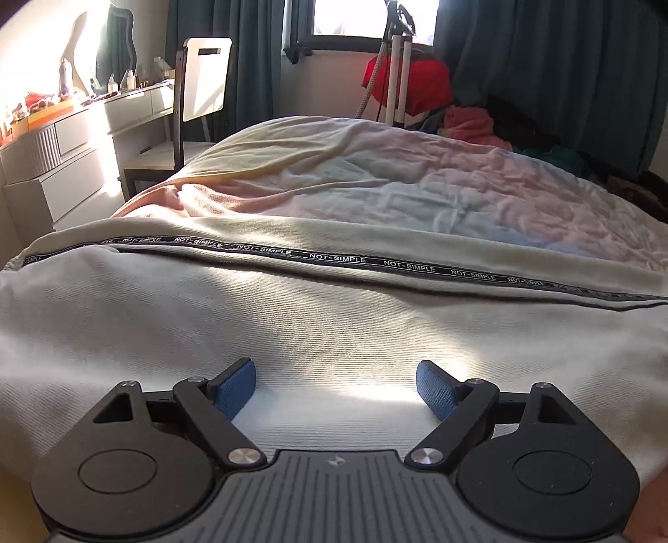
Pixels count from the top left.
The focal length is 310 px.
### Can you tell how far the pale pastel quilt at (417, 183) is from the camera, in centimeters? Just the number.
41.5

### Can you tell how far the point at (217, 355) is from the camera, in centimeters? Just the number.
15.9

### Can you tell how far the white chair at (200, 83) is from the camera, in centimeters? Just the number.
94.9

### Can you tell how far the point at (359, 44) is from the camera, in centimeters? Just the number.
127.4

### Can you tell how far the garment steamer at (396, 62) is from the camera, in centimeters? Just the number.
87.2

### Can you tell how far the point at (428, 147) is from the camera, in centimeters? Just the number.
50.4

